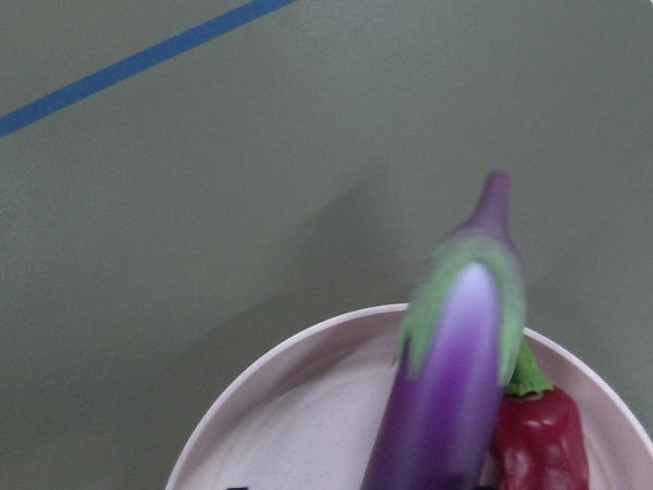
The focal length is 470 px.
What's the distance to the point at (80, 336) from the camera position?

21.8cm

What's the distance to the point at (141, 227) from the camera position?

22.6cm

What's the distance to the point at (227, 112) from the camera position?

23.6cm

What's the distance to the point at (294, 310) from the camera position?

22.0cm

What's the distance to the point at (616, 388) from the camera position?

21.7cm

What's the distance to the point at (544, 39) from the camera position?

24.7cm

